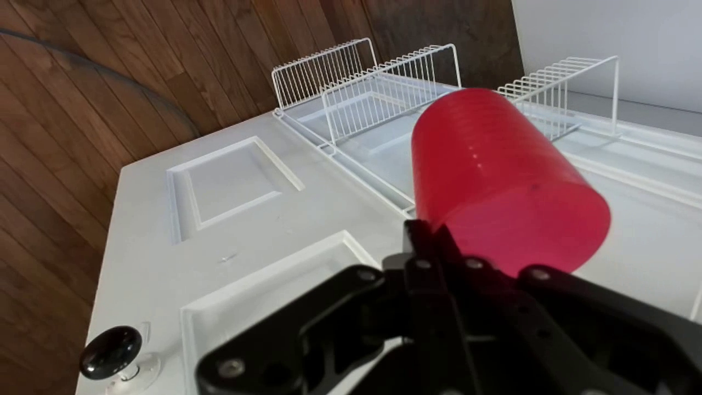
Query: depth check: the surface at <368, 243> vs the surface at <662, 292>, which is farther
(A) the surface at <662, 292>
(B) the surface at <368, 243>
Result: B
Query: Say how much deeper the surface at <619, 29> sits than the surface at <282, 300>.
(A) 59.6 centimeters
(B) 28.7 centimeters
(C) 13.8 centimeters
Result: A
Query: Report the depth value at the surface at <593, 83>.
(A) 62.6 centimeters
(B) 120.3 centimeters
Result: B
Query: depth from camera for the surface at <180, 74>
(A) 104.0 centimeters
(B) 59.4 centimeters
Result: A
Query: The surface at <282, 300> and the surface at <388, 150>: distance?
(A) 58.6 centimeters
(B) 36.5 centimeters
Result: B
